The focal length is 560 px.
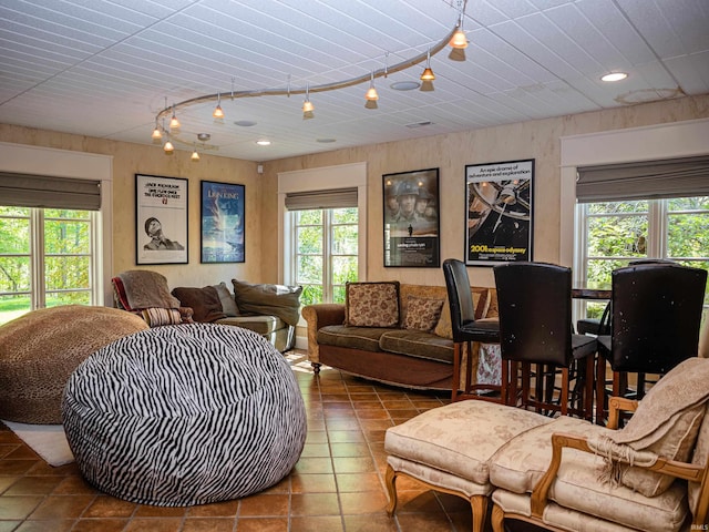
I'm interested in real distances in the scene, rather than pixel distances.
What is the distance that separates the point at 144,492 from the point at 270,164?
5377 mm

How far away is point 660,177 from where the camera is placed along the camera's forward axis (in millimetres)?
4480

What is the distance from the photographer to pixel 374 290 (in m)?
5.77

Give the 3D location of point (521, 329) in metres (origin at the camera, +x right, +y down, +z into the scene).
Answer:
(0.95, 0.36, 3.21)

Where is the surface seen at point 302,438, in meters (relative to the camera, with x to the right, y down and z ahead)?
(-0.29, 0.97, 3.14)

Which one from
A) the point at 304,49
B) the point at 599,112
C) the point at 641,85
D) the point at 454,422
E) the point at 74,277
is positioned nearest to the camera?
the point at 454,422

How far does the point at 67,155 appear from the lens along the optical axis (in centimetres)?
569

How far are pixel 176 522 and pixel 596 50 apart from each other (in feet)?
11.2

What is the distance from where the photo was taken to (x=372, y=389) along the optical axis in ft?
16.8

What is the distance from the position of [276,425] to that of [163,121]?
11.0 feet

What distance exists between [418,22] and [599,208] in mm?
2849

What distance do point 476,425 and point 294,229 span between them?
5226 millimetres

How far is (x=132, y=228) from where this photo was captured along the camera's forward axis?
6.24 metres

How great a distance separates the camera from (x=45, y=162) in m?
5.55

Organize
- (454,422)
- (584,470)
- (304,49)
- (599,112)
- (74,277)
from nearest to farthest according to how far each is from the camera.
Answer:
(584,470)
(454,422)
(304,49)
(599,112)
(74,277)

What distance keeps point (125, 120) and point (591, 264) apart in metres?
4.38

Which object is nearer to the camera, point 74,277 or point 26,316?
point 26,316

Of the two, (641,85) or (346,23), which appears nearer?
(346,23)

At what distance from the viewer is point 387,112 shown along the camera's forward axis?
4.83m

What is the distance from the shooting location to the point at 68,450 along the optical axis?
3.43 metres

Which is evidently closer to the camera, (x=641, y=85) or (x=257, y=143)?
(x=641, y=85)

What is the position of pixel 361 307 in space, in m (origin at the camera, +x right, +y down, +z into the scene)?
(0.07, 0.42, 5.72)

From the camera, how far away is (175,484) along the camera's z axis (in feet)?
8.87
